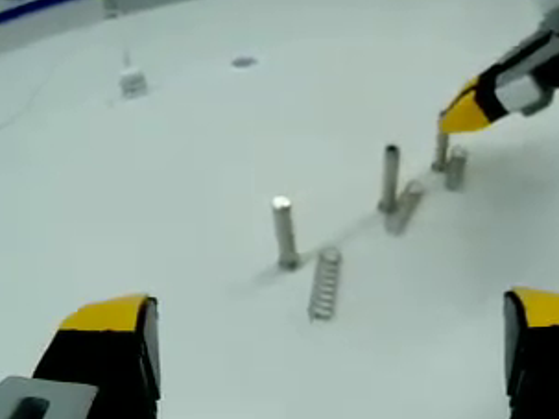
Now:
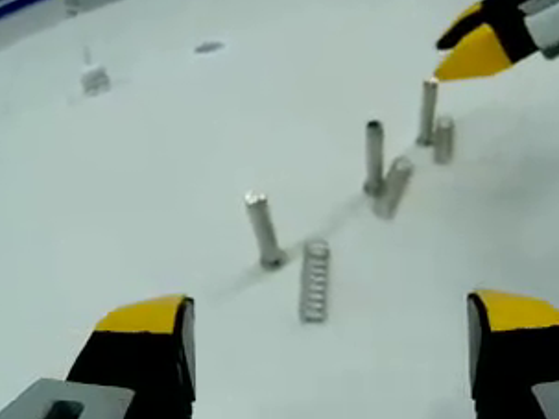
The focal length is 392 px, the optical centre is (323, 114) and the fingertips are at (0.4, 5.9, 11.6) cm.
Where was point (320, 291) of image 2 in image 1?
[330, 292]
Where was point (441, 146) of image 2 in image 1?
[452, 174]
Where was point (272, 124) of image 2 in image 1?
[297, 139]
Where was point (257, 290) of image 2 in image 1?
[272, 289]
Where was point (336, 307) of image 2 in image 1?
[344, 308]
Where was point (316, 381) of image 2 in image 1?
[319, 373]
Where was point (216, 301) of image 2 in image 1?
[232, 296]
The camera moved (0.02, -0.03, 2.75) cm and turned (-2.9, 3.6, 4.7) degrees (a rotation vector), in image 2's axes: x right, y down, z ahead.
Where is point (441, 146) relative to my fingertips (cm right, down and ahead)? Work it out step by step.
Match in image 1: (452, 174)
Lens distortion: too large to triangulate
Depth by eye ≈ 30.8 cm
Right of the camera ≈ 9.6 cm
Down from the camera ≈ 2.6 cm
Offset = (right, down, depth) − fingertips = (9.6, 2.6, 30.8) − (0.4, 5.9, 11.6) = (9.2, -3.3, 19.2) cm
Would the fingertips close on that exact spot? no
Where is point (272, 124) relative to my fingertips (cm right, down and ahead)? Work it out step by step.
Match in image 1: (297, 139)
Lens distortion: small
With the camera's turn undone = (297, 139) rotated by (2.9, -3.6, -4.7) degrees = (274, 122)
Disparity in x = 274 − 272 = 2 px, too small to triangulate
Depth by eye ≈ 36.9 cm
Right of the camera = (x − centre x) × depth / focal length = (272 − 323) × 36.9 / 392 = -4.8 cm
Down from the camera = (y − centre y) × depth / focal length = (124 − 114) × 36.9 / 392 = 0.9 cm
Offset = (right, down, depth) − fingertips = (-4.8, 0.9, 36.9) − (0.4, 5.9, 11.6) = (-5.2, -5.0, 25.3) cm
Would the fingertips close on that exact spot? no
